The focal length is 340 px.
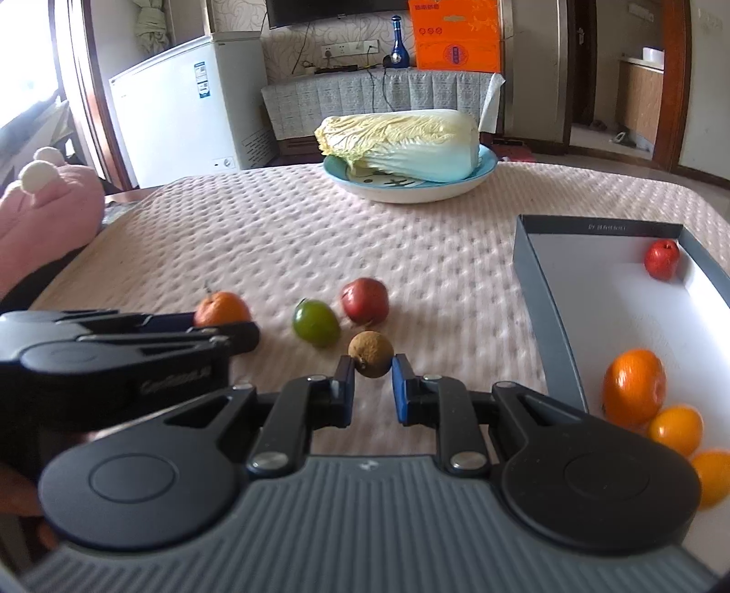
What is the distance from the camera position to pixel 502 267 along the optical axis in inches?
9.83

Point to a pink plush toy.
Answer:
[46,215]

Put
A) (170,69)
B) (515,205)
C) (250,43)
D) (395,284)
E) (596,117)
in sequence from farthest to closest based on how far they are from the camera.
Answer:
1. (596,117)
2. (250,43)
3. (170,69)
4. (515,205)
5. (395,284)

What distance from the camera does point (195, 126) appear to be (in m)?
1.477

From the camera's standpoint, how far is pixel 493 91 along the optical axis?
4.303 ft

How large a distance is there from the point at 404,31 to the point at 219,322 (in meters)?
1.942

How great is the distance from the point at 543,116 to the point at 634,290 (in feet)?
6.440

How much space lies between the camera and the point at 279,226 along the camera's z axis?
33.5cm

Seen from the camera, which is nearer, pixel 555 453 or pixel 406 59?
pixel 555 453

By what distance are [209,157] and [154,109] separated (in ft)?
1.534

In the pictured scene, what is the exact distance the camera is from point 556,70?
1.469 m

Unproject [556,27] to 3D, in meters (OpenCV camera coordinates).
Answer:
(1.065, -1.443, 1.298)

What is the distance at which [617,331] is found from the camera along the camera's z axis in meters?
0.178

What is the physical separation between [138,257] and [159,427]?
344 mm

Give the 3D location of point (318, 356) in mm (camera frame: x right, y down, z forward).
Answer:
(-31, 46, 200)

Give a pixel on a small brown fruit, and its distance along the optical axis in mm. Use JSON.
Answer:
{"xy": [370, 361], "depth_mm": 133}

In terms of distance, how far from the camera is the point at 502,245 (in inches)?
10.73

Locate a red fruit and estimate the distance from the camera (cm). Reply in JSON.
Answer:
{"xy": [661, 259], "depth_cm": 19.8}

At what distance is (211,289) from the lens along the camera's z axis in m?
0.262

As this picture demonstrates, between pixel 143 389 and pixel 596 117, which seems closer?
pixel 143 389

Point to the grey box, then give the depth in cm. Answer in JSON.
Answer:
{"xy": [551, 329], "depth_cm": 15.6}
